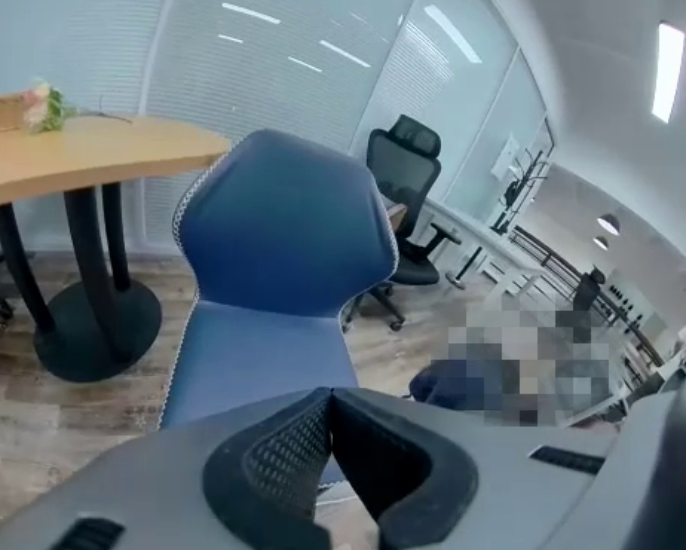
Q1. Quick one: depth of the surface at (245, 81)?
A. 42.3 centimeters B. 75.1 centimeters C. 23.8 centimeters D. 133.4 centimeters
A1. B

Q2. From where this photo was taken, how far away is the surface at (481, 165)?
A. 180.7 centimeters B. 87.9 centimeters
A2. A

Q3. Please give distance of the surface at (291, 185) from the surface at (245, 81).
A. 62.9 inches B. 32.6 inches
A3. B

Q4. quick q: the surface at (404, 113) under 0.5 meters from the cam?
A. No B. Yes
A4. A

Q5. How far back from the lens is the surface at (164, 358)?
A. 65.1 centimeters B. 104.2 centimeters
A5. A

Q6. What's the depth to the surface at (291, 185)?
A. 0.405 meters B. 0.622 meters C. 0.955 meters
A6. A

